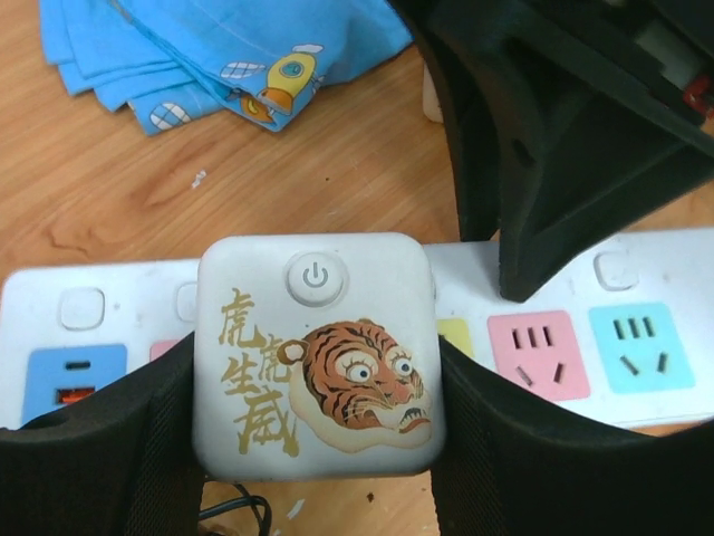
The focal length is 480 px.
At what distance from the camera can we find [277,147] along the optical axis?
0.788 feet

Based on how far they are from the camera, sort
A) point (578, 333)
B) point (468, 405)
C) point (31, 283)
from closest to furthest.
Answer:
point (468, 405) < point (31, 283) < point (578, 333)

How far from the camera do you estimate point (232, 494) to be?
180mm

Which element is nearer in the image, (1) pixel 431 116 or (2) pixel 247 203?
(2) pixel 247 203

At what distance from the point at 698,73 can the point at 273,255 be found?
0.388 ft

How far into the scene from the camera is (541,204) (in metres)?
0.152

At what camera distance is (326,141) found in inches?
9.65

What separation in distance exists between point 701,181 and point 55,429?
0.568 ft

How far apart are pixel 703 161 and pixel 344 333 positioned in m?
0.116

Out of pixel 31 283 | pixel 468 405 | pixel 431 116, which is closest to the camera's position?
pixel 468 405

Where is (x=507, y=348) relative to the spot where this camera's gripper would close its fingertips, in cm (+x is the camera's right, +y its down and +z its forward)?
(6.7, 1.0, 3.6)

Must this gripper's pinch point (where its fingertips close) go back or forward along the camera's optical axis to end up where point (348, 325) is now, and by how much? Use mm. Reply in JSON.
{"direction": "back", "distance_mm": 39}

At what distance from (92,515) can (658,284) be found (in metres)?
0.213

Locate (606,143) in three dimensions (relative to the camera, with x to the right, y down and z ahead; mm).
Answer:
(71, -36, 143)

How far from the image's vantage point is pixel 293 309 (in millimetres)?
110

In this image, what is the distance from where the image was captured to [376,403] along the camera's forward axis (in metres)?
0.104

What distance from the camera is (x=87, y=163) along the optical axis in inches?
8.84

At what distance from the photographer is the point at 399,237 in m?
0.119

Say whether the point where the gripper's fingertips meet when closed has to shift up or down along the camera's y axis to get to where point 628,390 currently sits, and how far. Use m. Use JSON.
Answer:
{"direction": "down", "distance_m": 0.025}

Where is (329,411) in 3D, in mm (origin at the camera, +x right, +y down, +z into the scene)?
(-6, 31, 103)

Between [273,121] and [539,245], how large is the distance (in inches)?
5.24

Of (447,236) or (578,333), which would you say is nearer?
(578,333)

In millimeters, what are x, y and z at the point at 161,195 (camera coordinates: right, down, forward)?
(-93, -34, 223)

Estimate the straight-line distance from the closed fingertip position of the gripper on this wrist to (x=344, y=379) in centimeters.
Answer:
4.4

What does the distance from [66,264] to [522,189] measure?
189mm

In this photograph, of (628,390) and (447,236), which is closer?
(628,390)

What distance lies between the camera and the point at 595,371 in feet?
0.608
